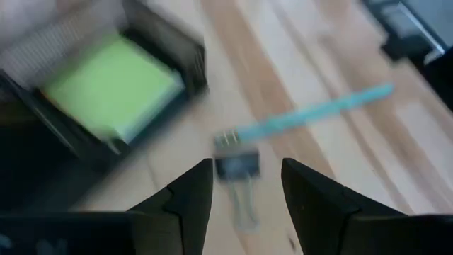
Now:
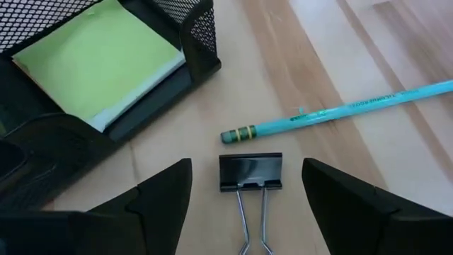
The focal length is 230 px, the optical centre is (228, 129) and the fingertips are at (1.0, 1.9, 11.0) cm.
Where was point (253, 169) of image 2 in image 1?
[240, 166]
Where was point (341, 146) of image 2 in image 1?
[300, 145]
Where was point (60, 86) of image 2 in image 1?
[79, 106]
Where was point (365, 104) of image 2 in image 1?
[314, 112]
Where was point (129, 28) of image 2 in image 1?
[131, 60]
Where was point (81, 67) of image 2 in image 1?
[96, 92]
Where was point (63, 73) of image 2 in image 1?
[81, 97]
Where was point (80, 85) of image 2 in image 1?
[97, 106]
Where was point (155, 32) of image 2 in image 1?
[152, 63]
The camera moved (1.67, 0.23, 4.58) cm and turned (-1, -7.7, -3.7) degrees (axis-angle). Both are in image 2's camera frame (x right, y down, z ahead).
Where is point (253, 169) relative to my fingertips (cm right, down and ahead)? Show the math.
Same point in image 1: (240, 166)
Lens distortion: small
With the camera's turn undone = (240, 166) rotated by (1, 7.7, 3.7) degrees = (269, 164)
Shift in x = 269 − 253 = 16 px
Pixels from centre = 269 − 228 = 41 px
Depth = (focal length × move right − pixels from centre × move ahead) ÷ shift = (230 × 1.67 − 41 × 4.58) ÷ 16 = (384.1 − 187.78) ÷ 16 = 196.32 ÷ 16 = 12.3 cm
Right of the camera = (x − centre x) × depth ÷ focal length = (253 − 228) × 12.3 ÷ 230 = 1.3 cm
Down from the camera = (y − centre y) × depth ÷ focal length = (169 − 129) × 12.3 ÷ 230 = 2.1 cm
Offset = (right, down, depth) − fingertips = (1.3, 2.1, 12.3) − (1.0, 1.9, 11.0) = (0.3, 0.2, 1.3) cm
Between the fingers? maybe
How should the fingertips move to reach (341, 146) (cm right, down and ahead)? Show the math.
Same point in image 1: (300, 145)
Lens distortion: small
With the camera's turn undone = (300, 145) rotated by (1, 7.7, 3.7) degrees = (334, 148)
Shift in x = 334 − 341 = -7 px, too small to triangulate
Depth ≈ 13.4 cm
Right of the camera = (x − centre x) × depth ÷ focal length = (341 − 228) × 13.4 ÷ 230 = 6.6 cm
Down from the camera = (y − centre y) × depth ÷ focal length = (146 − 129) × 13.4 ÷ 230 = 1.0 cm
Offset = (right, down, depth) − fingertips = (6.6, 1.0, 13.4) − (1.0, 1.9, 11.0) = (5.6, -0.9, 2.4) cm
Between the fingers? no
